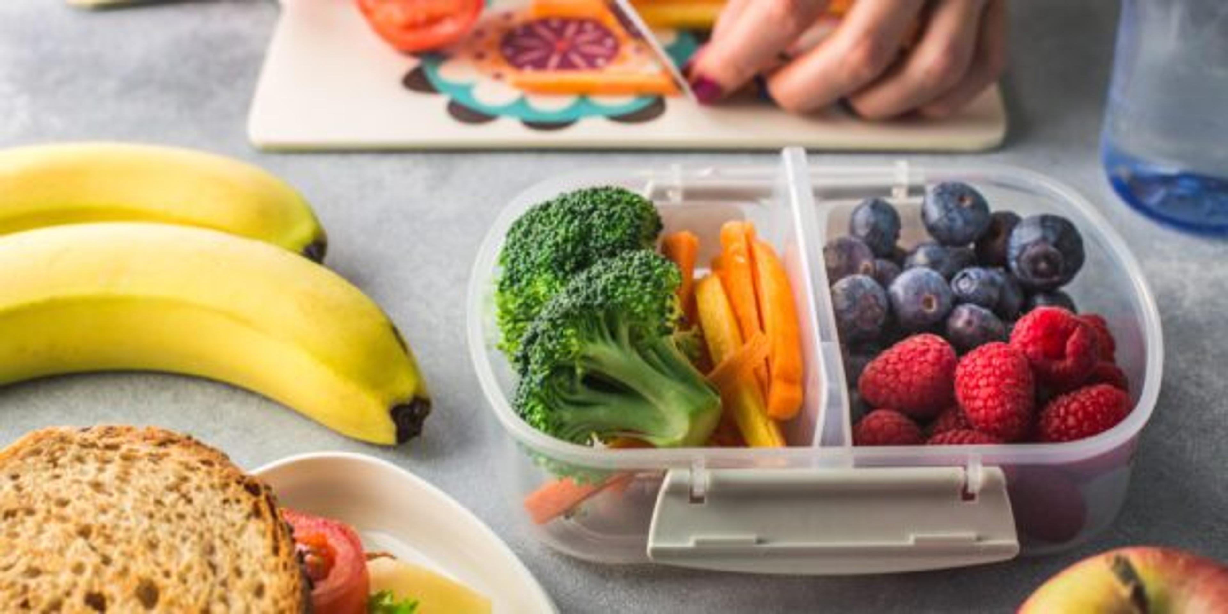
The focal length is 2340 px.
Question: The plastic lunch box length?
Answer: ~6.8 in

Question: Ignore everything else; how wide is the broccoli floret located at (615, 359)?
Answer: ~1.9 in

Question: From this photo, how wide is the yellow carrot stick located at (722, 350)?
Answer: ~0.5 in

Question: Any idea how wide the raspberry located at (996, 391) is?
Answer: ~0.8 in

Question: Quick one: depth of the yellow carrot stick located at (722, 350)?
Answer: ~24.7 in

